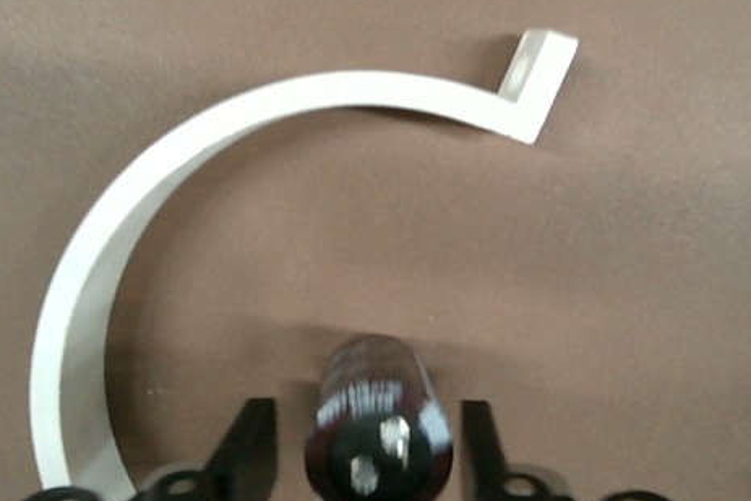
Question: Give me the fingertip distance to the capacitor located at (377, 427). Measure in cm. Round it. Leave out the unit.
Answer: 5

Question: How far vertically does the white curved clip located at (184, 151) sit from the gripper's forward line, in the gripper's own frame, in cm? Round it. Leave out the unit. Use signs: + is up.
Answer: 8

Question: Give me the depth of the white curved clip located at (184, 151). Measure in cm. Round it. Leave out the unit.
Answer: 13

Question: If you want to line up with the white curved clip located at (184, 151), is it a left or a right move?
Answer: left

